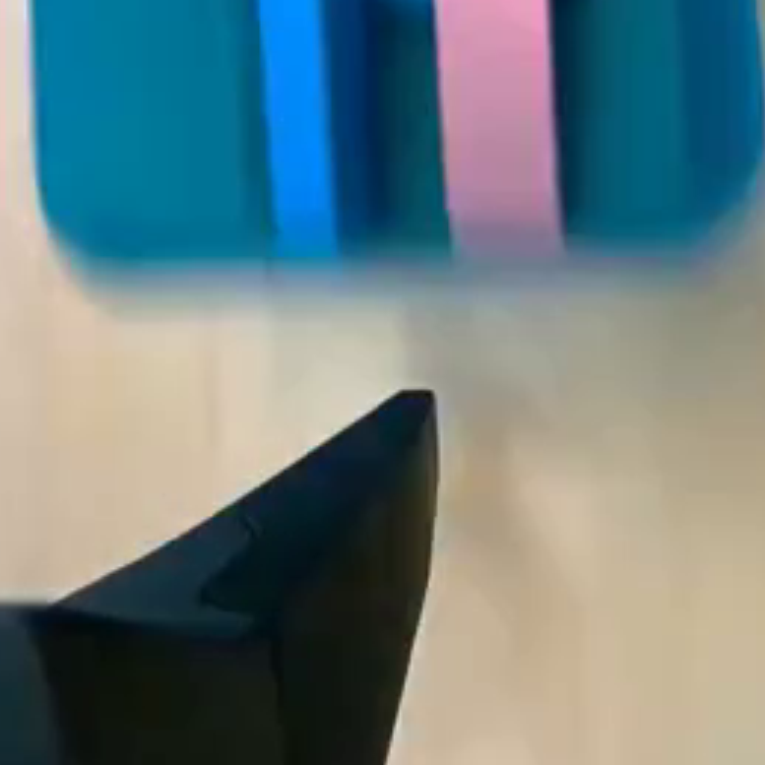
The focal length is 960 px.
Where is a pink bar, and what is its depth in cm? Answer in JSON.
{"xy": [497, 48], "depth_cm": 18.8}
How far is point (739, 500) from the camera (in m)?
0.218
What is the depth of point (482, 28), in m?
0.188
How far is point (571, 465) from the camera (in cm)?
22.2
